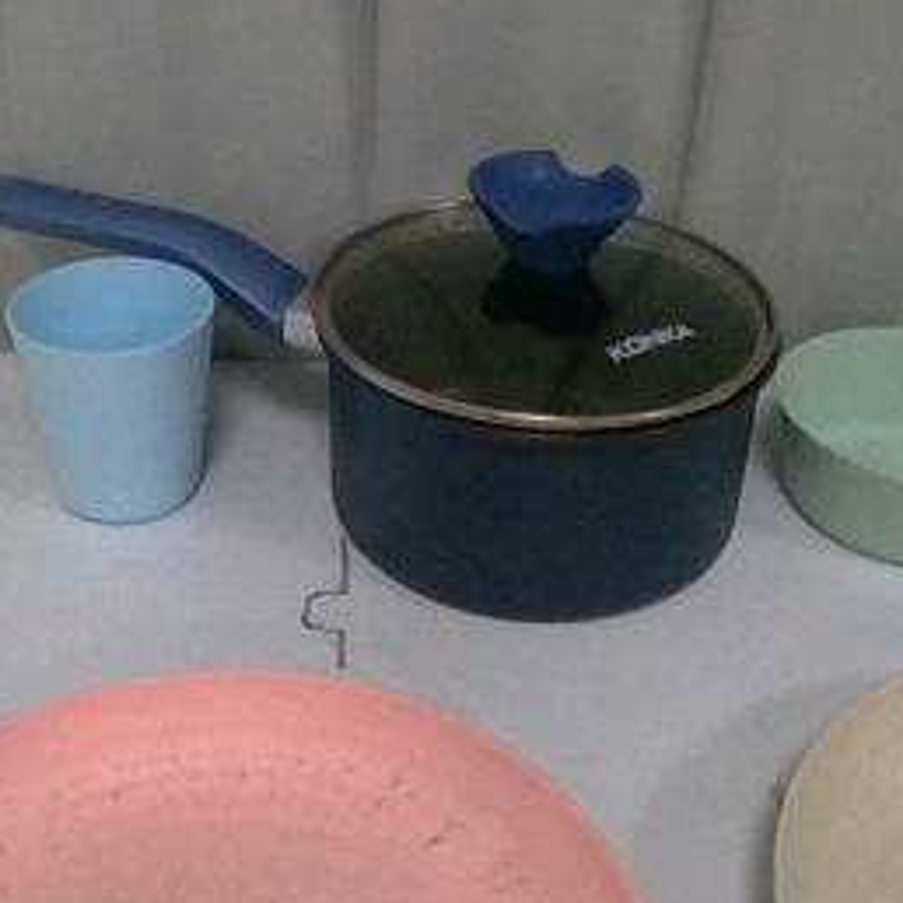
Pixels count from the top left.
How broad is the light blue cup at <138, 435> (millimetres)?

66 mm

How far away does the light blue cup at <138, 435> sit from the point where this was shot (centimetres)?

52 cm

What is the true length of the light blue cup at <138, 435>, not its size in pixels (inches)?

4 in

